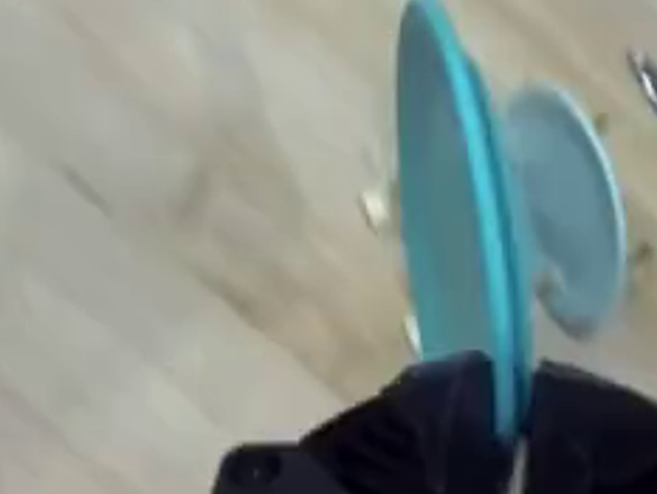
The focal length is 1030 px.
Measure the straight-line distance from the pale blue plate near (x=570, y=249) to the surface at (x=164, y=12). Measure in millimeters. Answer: 237 millimeters
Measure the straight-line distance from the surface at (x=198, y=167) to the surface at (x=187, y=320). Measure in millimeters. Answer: 75 millimeters
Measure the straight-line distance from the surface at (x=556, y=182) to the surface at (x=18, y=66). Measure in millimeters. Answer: 264 millimeters
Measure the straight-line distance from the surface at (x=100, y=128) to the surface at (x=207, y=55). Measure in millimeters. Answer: 63 millimeters
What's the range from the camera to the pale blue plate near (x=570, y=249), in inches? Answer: 17.9 inches
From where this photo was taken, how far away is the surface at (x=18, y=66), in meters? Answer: 0.531 meters
